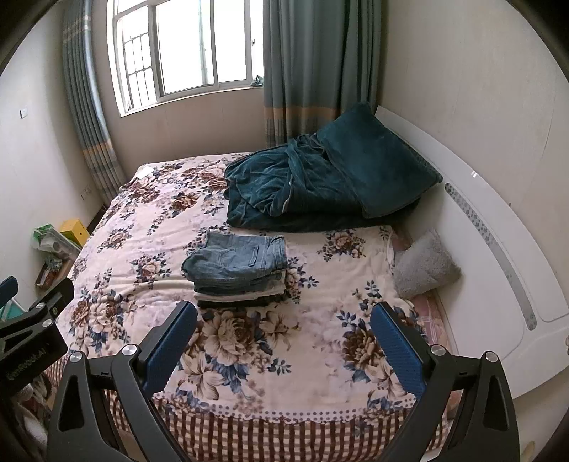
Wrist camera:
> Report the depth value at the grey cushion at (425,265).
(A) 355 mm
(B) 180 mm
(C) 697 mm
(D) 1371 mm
(C) 697 mm
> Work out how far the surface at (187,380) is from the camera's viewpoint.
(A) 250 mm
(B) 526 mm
(B) 526 mm
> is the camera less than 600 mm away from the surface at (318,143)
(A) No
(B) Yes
(A) No
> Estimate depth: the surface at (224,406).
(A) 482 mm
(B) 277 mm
(A) 482 mm
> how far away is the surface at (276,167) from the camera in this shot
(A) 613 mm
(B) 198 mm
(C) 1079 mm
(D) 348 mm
(C) 1079 mm
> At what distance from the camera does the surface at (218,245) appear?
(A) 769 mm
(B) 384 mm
(A) 769 mm
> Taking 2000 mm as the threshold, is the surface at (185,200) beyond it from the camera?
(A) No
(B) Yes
(A) No
